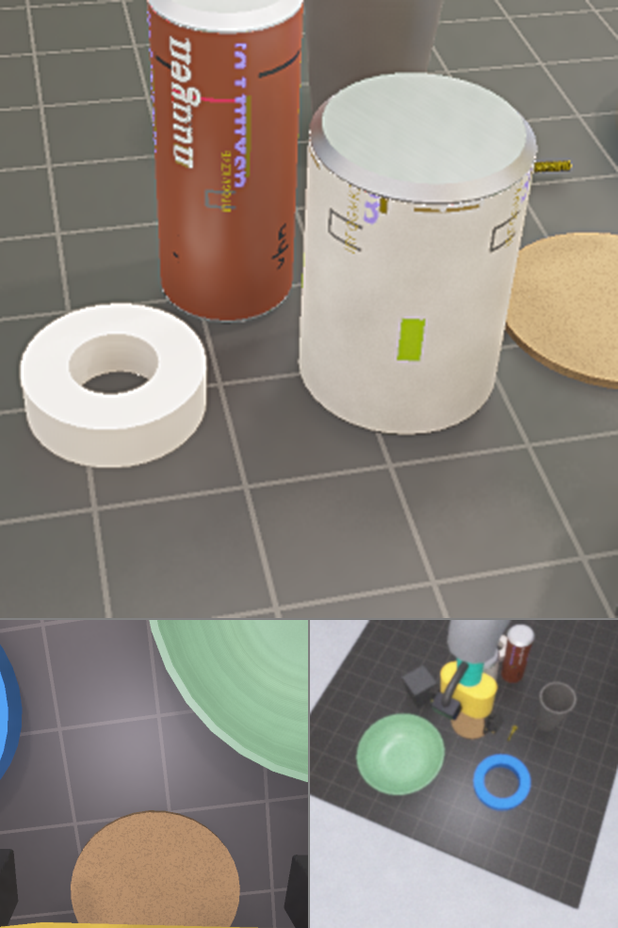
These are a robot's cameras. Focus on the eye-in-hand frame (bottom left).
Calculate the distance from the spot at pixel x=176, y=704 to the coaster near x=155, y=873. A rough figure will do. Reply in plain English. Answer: roughly 9 cm
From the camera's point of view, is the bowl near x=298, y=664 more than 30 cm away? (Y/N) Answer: N
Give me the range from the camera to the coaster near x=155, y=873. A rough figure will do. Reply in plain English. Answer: The coaster near x=155, y=873 sits about 22 cm away.
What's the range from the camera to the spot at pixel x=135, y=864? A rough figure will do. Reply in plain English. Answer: Somewhere near 22 cm.
